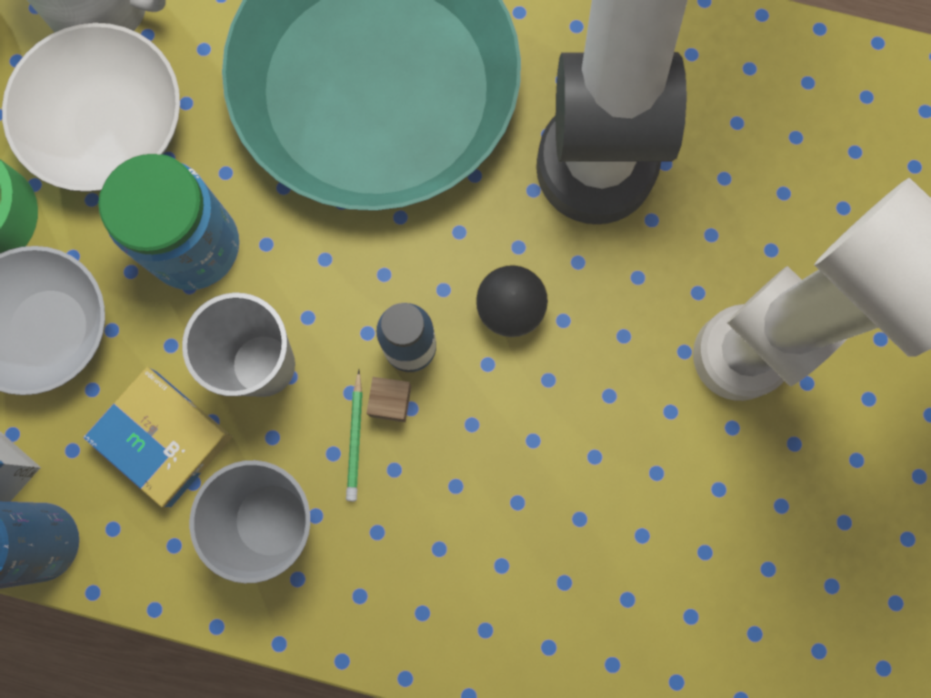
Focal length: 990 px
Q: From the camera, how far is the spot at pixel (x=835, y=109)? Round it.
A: 83 centimetres
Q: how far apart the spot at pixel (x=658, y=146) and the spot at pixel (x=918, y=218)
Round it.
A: 28 centimetres
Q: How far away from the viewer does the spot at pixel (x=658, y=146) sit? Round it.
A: 68 centimetres
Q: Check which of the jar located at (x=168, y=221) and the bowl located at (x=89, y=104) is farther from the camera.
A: The bowl
